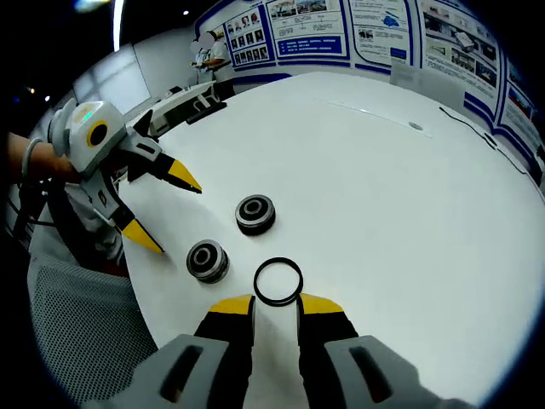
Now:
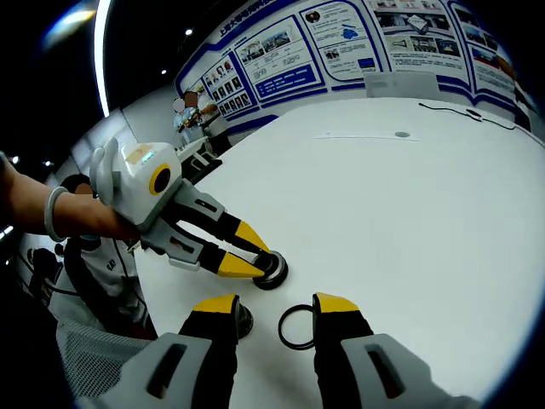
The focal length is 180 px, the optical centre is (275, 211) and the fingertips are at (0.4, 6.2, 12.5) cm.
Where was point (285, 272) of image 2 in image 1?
[272, 220]
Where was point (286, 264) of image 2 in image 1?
[274, 212]
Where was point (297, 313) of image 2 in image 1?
[277, 266]
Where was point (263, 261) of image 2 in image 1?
[251, 204]
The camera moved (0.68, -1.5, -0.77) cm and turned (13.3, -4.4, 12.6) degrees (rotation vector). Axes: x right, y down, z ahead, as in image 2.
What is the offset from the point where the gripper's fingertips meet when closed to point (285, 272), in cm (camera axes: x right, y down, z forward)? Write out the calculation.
Same point in image 1: (272, 220)
Lens distortion: too large to triangulate
Depth by eye ≈ 19.1 cm
Right of the camera ≈ 1.1 cm
Down from the camera ≈ 6.7 cm
From the fingertips = (right, down, depth) - fingertips = (1.1, 6.7, 19.1) - (0.4, 6.2, 12.5) = (0.7, 0.5, 6.6) cm
Between the fingers? no
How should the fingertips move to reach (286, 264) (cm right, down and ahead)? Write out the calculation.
Same point in image 1: (274, 212)
Lens distortion: too large to triangulate
Depth by eye ≈ 19.9 cm
Right of the camera ≈ 1.2 cm
Down from the camera ≈ 6.1 cm
From the fingertips = (right, down, depth) - fingertips = (1.2, 6.1, 19.9) - (0.4, 6.2, 12.5) = (0.8, -0.1, 7.4) cm
Between the fingers? no
